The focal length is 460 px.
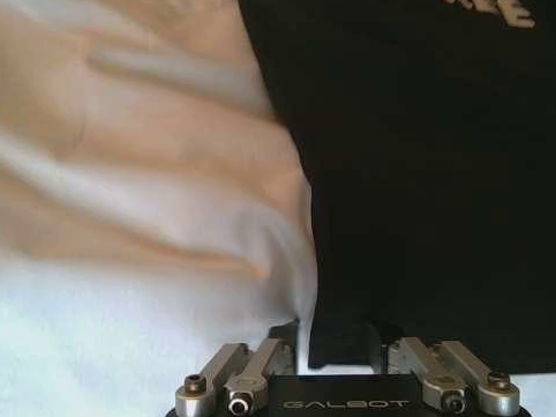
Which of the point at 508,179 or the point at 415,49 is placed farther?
the point at 415,49

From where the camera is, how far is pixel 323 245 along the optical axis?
211mm

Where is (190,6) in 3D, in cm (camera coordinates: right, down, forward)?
(-6.3, -14.7, 34.2)

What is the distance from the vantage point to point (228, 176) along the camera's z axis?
0.694ft

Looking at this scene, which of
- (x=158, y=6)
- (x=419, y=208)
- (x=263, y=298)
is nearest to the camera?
(x=263, y=298)

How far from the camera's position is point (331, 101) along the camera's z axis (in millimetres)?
291

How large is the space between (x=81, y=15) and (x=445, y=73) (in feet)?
0.820

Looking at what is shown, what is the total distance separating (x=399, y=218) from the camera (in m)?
0.241

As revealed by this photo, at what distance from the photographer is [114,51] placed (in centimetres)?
24.8

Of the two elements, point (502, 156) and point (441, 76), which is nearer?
point (502, 156)

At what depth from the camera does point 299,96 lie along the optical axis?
0.283 m

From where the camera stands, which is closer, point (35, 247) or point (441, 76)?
point (35, 247)

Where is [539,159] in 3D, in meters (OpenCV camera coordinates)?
(0.183, -0.034, 0.310)

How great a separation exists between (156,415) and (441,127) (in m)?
0.243

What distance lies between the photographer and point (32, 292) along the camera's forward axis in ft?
0.552

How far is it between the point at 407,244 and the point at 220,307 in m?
0.104

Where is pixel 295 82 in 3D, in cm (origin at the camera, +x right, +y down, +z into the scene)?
(1.2, -7.9, 29.2)

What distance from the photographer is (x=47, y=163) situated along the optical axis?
0.197 m

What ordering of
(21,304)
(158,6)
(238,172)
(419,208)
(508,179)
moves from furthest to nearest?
1. (158,6)
2. (508,179)
3. (419,208)
4. (238,172)
5. (21,304)

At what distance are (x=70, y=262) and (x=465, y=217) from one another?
0.202 m

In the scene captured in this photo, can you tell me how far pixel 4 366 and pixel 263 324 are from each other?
0.096 m

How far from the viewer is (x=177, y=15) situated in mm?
324
